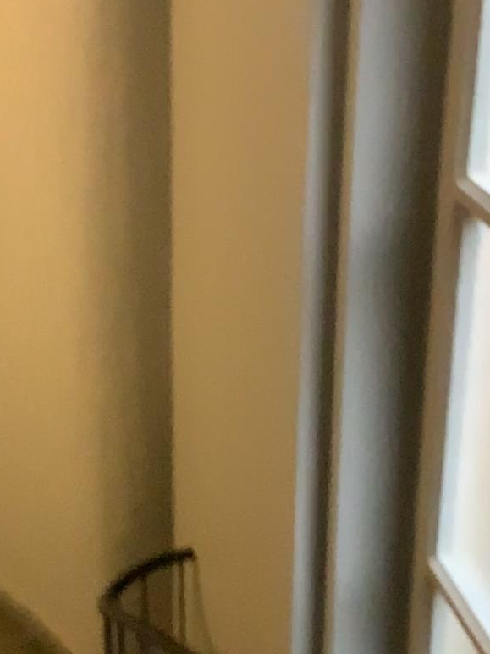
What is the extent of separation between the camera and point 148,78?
415 cm

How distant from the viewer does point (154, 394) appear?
456 cm

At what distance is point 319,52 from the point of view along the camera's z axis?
2.66 m

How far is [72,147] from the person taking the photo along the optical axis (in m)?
4.29

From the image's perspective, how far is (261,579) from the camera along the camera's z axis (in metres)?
3.68

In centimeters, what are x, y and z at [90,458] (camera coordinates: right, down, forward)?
(-54, 46, 474)

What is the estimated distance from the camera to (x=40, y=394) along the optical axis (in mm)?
4869

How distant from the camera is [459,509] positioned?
2.82 meters

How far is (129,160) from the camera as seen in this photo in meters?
4.27

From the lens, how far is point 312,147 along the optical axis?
2.73 metres

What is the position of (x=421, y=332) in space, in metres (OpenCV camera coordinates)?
(0.35, 0.01, 2.81)
